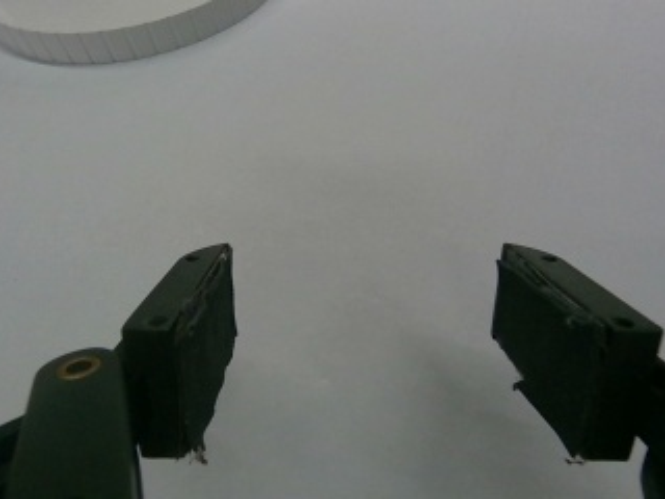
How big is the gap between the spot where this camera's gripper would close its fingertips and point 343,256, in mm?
35

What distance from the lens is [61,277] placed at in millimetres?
146

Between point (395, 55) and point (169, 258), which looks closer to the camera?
point (169, 258)

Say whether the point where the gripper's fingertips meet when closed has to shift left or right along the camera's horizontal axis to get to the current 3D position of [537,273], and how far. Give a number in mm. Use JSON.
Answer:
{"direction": "right", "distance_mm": 31}

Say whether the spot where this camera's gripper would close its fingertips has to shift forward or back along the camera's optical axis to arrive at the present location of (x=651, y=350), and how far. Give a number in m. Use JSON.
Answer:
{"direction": "back", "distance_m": 0.047}

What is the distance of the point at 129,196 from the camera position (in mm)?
164

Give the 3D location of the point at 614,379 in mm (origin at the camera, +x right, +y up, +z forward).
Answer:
(42, -19, 67)

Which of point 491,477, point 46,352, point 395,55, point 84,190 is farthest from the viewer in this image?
point 395,55

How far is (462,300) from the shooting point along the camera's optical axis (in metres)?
0.137

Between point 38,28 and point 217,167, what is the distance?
0.118 metres

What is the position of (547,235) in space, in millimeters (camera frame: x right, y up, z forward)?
(70, 4, 148)

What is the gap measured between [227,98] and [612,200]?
15.2cm

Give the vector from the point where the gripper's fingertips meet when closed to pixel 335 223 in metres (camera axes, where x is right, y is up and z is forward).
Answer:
(-0.006, 0.015, 0.041)

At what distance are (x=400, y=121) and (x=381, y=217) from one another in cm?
4.8

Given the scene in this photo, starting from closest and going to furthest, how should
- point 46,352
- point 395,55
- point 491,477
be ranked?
point 491,477
point 46,352
point 395,55

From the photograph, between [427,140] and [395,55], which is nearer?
[427,140]

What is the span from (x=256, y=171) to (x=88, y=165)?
6.7cm

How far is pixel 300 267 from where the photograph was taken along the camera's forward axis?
14.5 centimetres

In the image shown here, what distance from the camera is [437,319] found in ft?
0.440

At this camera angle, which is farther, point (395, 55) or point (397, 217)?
point (395, 55)

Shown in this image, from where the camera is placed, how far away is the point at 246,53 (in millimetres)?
207

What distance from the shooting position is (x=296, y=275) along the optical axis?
14.4 cm

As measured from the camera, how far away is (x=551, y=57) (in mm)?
197

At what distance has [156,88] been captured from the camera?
0.643 ft

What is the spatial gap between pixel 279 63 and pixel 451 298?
13.2 centimetres

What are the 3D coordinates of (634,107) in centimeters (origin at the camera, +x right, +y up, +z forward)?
(11.9, 5.6, 17.8)

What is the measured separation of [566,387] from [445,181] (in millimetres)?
99
